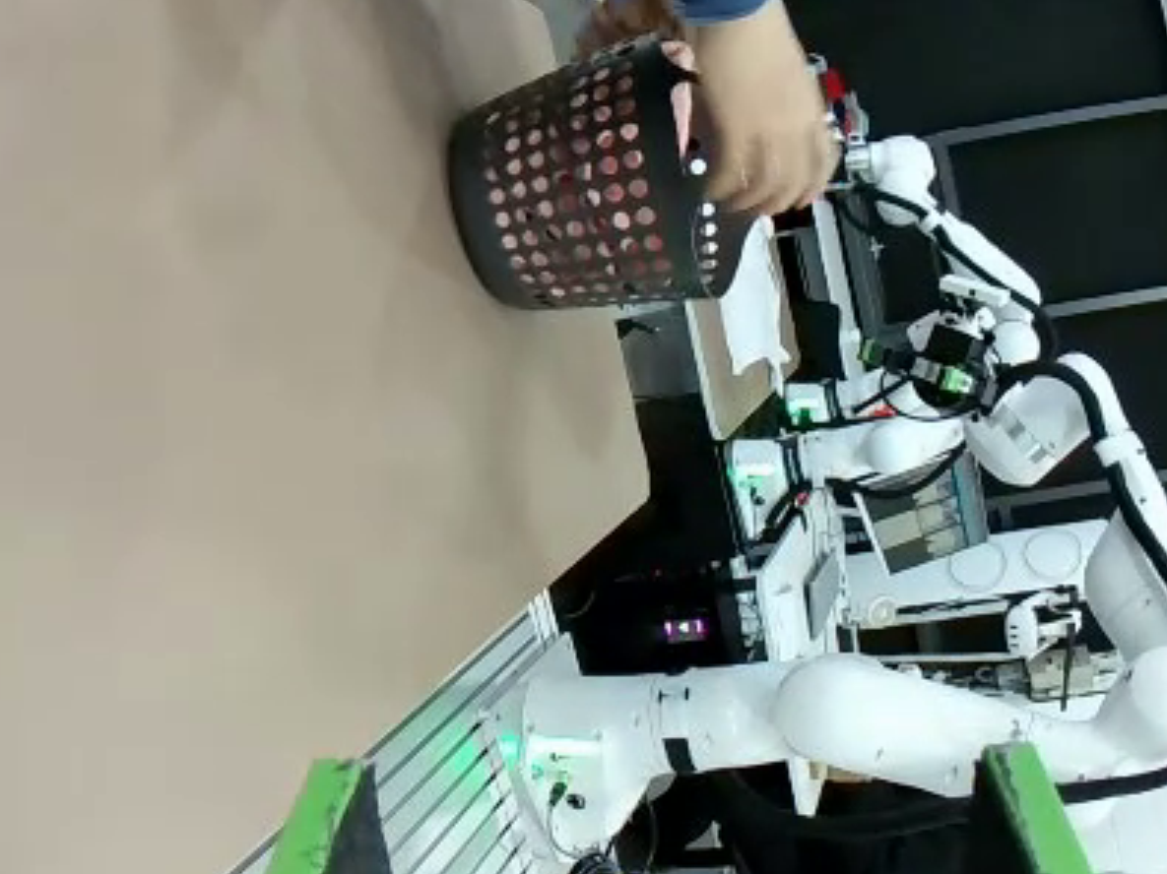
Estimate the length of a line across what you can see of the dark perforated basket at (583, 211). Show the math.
True size ~ 20.4 cm
Opposite edges: (547, 79), (631, 303)
Size in the image = sqrt((631 - 547)**2 + (303 - 79)**2) = 239 px
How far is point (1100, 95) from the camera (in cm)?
385.0
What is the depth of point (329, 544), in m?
0.640
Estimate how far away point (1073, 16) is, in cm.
377.9
